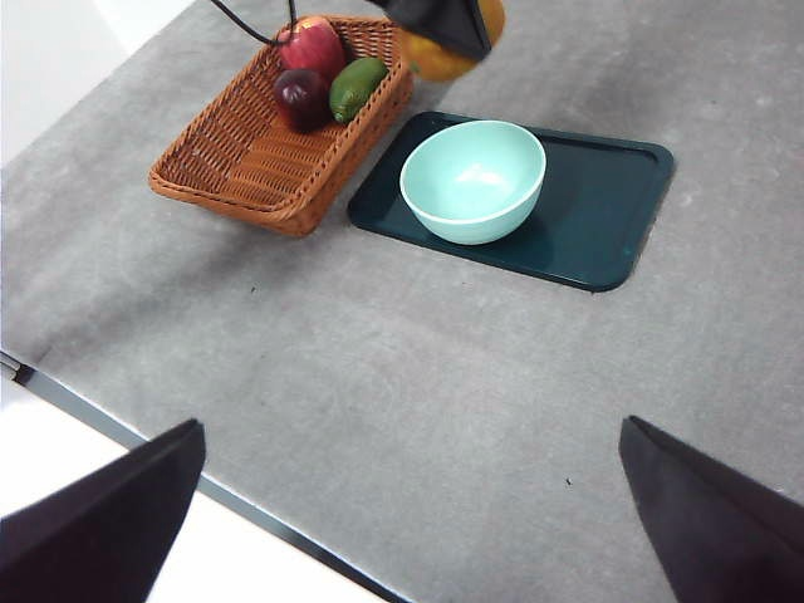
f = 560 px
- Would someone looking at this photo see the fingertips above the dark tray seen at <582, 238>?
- No.
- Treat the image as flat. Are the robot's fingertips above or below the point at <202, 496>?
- The robot's fingertips appear above the point at <202, 496> in the image.
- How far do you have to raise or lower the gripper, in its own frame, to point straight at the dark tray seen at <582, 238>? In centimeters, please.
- The gripper should go 5 centimeters down.
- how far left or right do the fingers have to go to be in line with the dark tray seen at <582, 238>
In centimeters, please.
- Close to 14 centimeters to the right.
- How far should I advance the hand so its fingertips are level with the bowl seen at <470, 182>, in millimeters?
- Roughly 419 millimeters.
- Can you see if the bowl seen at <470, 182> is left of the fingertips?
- No.
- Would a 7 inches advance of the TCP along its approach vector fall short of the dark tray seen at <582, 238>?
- Yes.
